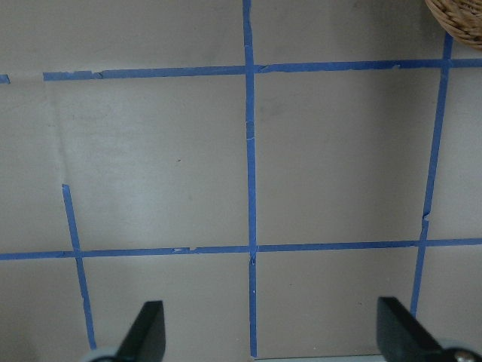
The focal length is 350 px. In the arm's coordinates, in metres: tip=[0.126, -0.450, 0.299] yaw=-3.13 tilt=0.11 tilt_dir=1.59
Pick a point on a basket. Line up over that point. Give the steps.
Basket: at (459, 16)
Going straight down, the gripper lands at: (251, 173)
Offset right in the picture ≈ 0.205 m
Offset up in the picture ≈ 0.167 m
Picture right, in the arm's axes = (cos(yaw), sin(yaw)) = (cos(-3.13), sin(-3.13)) = (-1.000, -0.012)
Picture up, in the arm's axes = (-sin(yaw), cos(yaw)) = (0.012, -1.000)
Move = offset right · picture right + offset up · picture up = 0.205 · (-1.000, -0.012) + 0.167 · (0.012, -1.000) = (-0.203, -0.169) m
Goal = tip + move = (0.126, -0.450) + (-0.203, -0.169) = (-0.077, -0.619) m
Distance to move = √((-0.203)² + (-0.169)²) = 0.264 m
Lined up before the move (within 0.02 m)? 0.264 ≥ 0.02, so no
